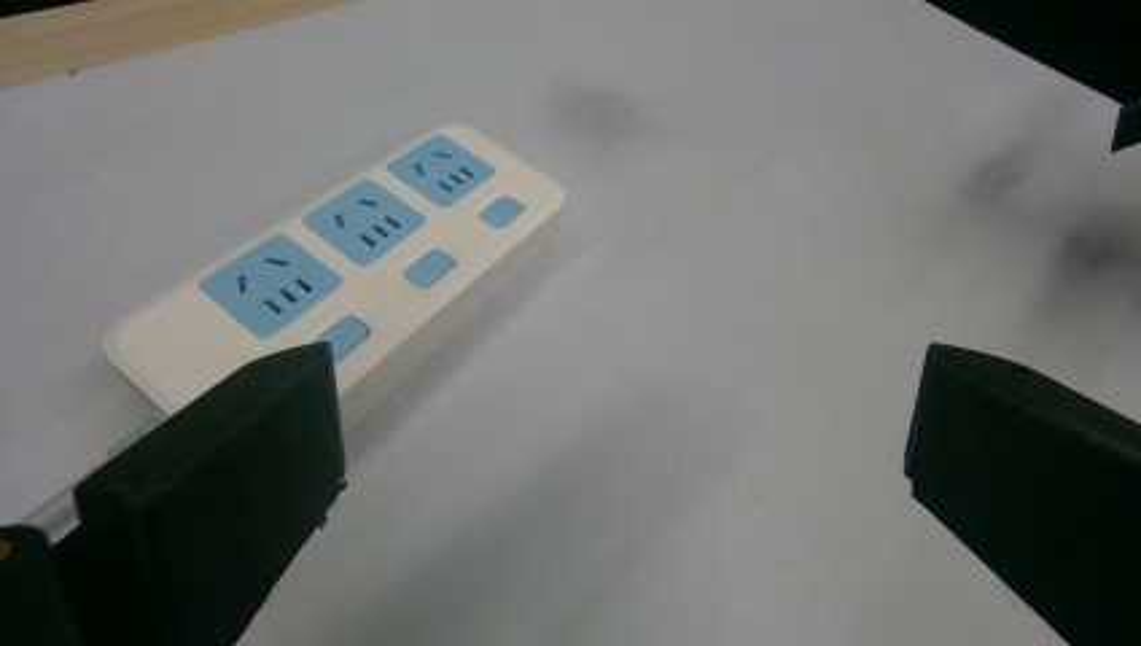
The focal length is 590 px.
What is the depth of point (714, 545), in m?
0.208
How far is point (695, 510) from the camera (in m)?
0.214
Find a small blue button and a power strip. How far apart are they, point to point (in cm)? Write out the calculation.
Small blue button: pixel (434, 262), depth ≈ 21.9 cm
Power strip: pixel (378, 267), depth ≈ 21.3 cm
Gap across the image ≈ 1.9 cm
Depth gap = 21.9 - 21.3 = 0.6 cm
Distance = √(gap across the image² + depth gap²) = √(1.9² + 0.6²) = 2.0 cm
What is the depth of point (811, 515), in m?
0.221
